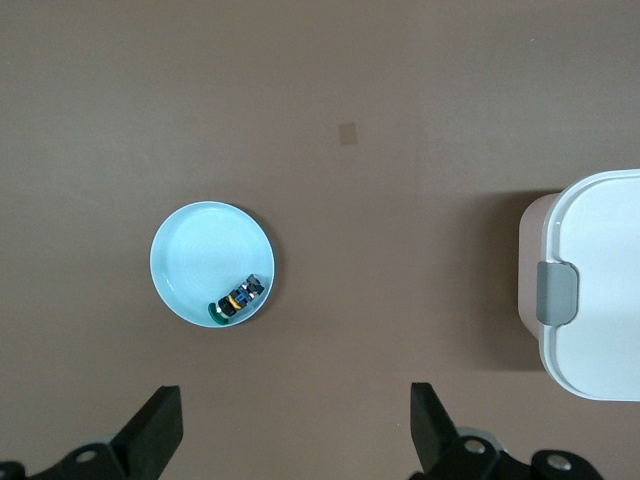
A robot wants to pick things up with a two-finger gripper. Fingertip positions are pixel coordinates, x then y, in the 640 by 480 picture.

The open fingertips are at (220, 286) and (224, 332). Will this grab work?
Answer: Yes

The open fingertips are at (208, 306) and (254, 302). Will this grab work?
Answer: No

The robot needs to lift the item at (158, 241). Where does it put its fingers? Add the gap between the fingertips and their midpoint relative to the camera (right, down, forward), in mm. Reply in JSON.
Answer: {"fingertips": [[224, 287], [243, 326]], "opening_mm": 65, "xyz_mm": [-132, 92, 569]}

